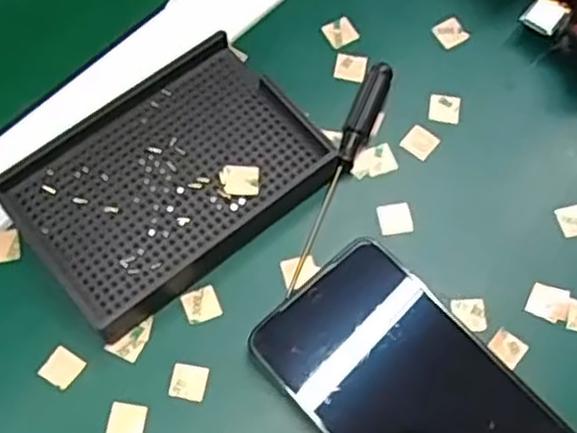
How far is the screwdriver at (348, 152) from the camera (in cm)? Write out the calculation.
Opposite edges: (389, 65), (287, 294)
Real size across the line of sight ~ 12.1 cm
Size in pixels = sqrt((389 - 287)**2 + (294 - 65)**2) = 251 px
Focal length ~ 740 px
Distance from the camera = focal length * real size / size in pixels = 740 * 12.1 / 251 = 35.7 cm
